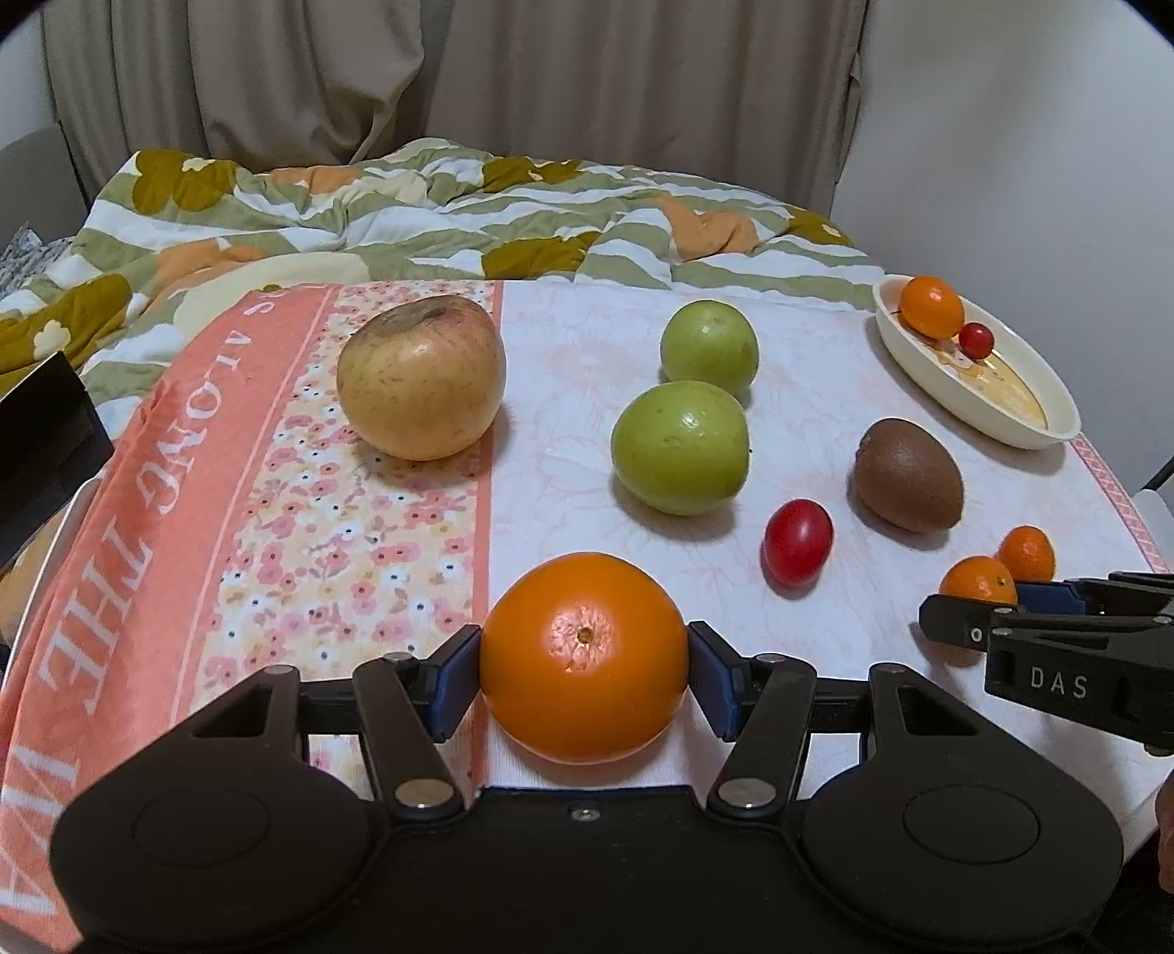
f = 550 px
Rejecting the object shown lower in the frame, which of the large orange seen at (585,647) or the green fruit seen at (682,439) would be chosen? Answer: the green fruit
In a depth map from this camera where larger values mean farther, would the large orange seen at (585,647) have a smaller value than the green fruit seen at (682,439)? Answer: yes
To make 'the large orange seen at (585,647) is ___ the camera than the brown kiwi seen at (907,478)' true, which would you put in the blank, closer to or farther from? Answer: closer to
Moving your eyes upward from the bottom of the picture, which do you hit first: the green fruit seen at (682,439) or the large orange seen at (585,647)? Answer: the large orange
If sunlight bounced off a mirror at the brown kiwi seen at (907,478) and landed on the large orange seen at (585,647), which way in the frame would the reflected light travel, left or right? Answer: left
